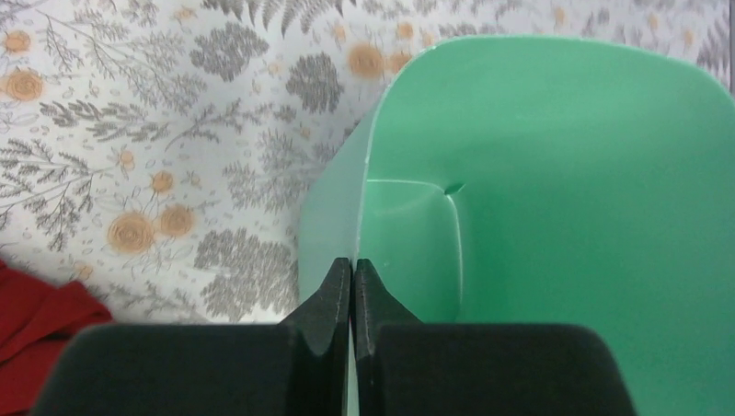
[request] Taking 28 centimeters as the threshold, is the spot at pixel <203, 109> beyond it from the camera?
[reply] Yep.
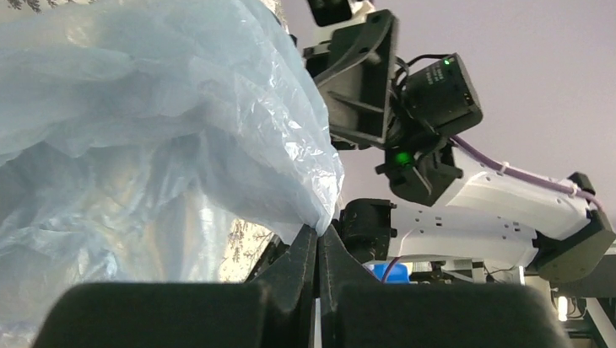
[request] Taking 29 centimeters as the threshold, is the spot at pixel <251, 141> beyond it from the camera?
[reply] Nope.
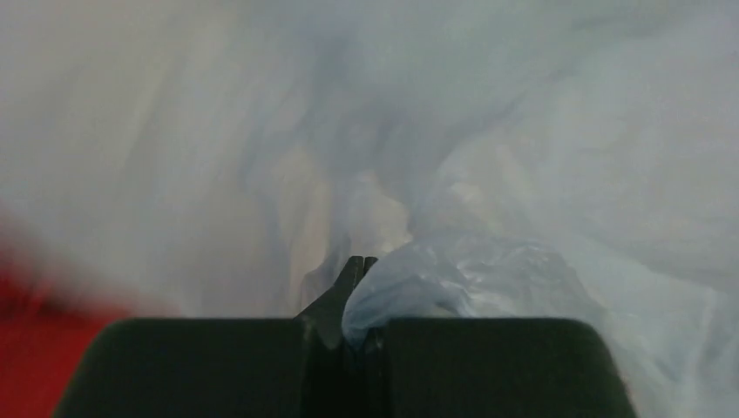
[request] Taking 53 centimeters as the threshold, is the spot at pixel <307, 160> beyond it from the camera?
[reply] Nope.
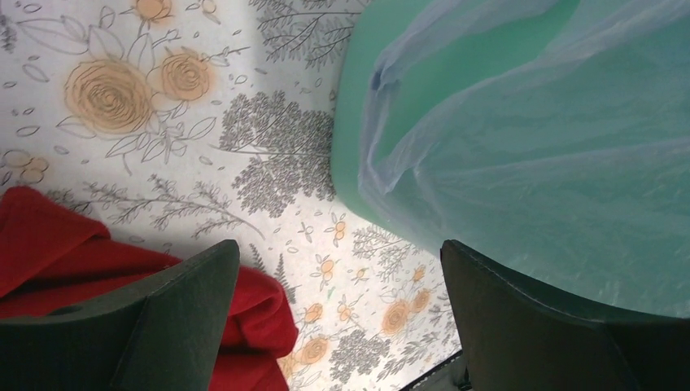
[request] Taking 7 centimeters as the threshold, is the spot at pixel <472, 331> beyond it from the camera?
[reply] Yep.
